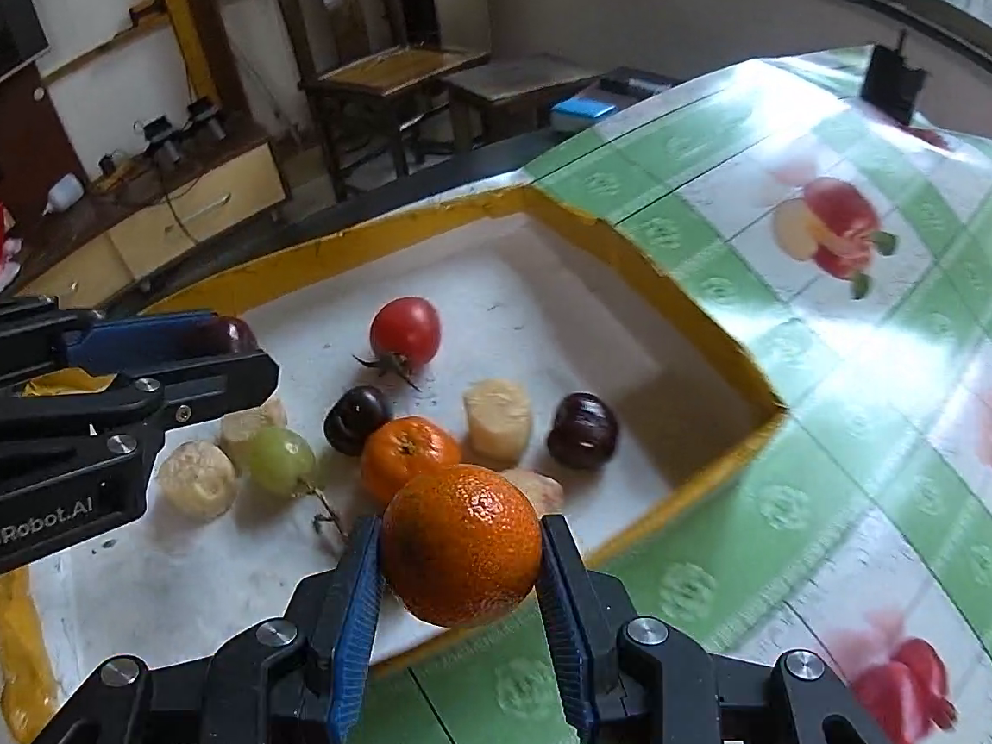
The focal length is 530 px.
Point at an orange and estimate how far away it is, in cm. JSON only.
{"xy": [463, 544], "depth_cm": 10.1}
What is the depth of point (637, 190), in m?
0.29
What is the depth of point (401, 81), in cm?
122.1
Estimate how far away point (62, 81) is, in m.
1.20
